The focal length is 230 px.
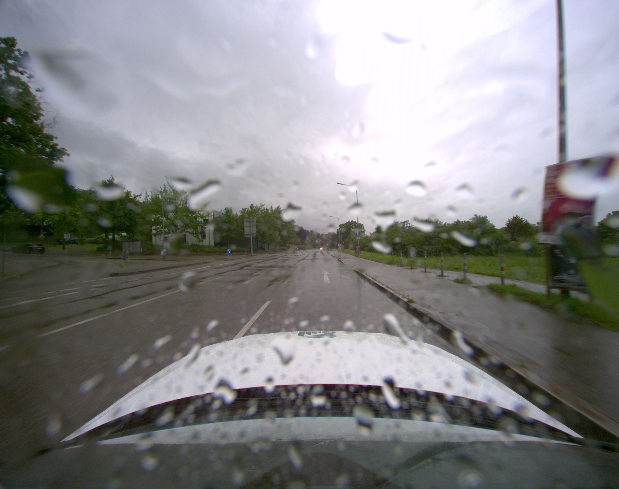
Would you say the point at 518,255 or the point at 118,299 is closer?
the point at 118,299

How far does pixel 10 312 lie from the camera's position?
18.6 feet

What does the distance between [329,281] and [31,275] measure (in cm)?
2007

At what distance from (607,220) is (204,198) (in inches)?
3537

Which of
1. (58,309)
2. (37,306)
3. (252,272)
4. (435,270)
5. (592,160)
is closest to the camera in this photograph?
(592,160)

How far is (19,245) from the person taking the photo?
49894 mm

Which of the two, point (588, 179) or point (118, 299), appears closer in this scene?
point (588, 179)

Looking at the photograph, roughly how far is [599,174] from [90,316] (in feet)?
34.7

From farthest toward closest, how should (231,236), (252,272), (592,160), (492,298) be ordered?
(231,236) > (252,272) > (492,298) > (592,160)

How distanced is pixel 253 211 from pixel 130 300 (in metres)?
50.1

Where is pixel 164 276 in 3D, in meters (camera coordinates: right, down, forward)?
(-7.79, 1.73, 12.10)

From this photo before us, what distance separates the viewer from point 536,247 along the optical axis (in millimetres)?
49768

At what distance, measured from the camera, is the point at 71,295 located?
291 inches

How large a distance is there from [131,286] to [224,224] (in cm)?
4169

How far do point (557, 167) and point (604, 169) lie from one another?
63 centimetres

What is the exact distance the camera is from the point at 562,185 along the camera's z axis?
4.61 m

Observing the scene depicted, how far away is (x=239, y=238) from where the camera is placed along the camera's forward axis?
52925 mm

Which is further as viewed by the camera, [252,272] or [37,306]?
[252,272]

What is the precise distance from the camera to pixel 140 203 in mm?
39403

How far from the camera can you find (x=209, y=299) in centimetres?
664

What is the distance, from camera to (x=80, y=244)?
50.7 meters

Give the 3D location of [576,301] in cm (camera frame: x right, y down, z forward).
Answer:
(484, 107, 426)

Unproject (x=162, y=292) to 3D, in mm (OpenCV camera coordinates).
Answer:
(-5018, 1633, 7707)
